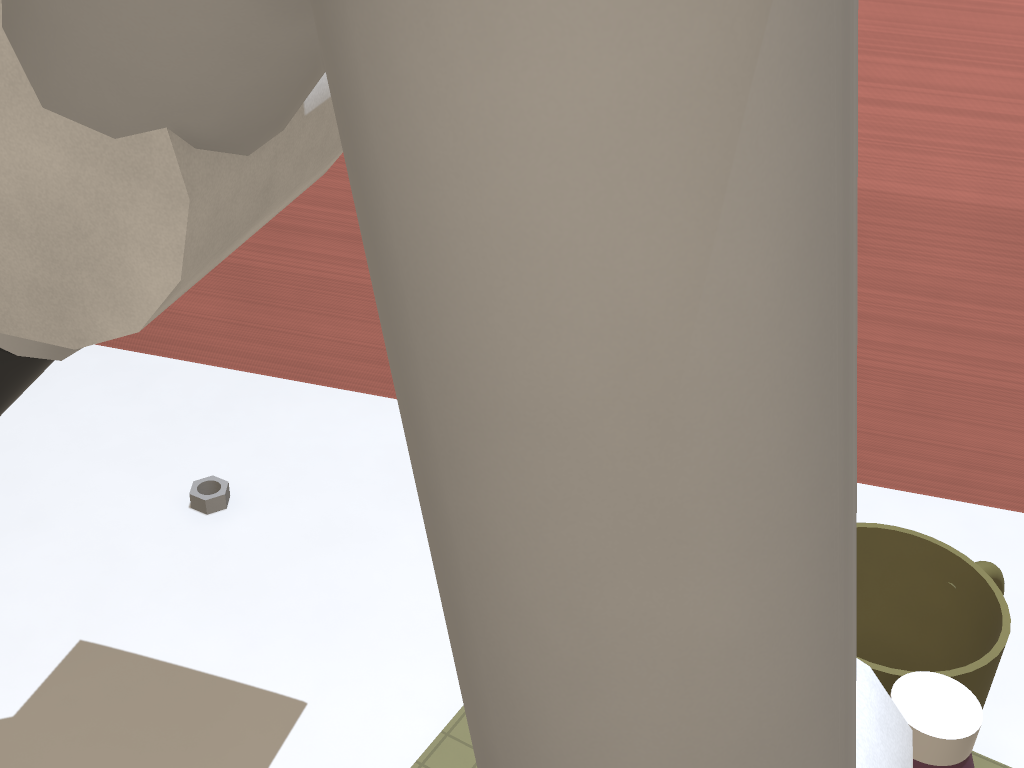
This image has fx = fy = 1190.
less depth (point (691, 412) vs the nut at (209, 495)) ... point (691, 412)
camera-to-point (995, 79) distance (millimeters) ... 691
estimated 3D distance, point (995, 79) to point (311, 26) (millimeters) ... 562
